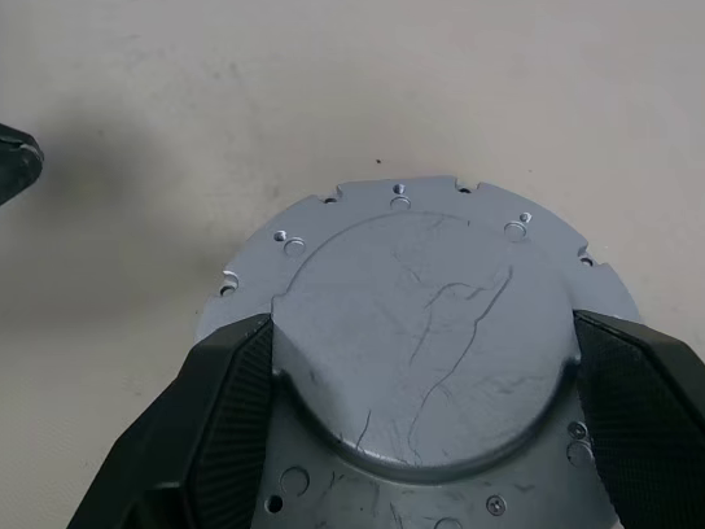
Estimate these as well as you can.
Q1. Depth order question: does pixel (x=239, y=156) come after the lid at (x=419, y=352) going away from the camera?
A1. Yes

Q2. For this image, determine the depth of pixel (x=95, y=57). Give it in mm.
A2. ~200 millimeters

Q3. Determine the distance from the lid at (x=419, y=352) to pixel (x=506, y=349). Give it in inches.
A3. ~0.6 inches

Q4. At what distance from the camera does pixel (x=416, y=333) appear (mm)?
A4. ~92 millimeters

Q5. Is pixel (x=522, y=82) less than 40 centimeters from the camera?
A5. Yes

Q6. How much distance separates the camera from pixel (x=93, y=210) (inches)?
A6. ~6.3 inches

